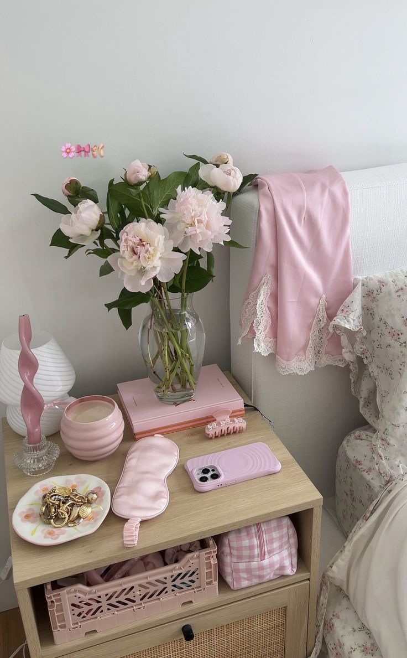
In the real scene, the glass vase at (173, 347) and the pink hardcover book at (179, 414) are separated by 11.6 centimeters, point to point.
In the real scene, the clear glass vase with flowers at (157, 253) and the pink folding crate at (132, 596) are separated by 51.2 centimeters, point to point.
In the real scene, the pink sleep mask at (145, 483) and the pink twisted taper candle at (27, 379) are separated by 24.1 centimeters, point to point.
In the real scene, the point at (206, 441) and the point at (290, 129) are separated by 55.9 centimeters, point to point.
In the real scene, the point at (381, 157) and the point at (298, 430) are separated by 53.0 centimeters, point to point.
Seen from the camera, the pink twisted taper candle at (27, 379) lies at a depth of 141.1 centimeters.
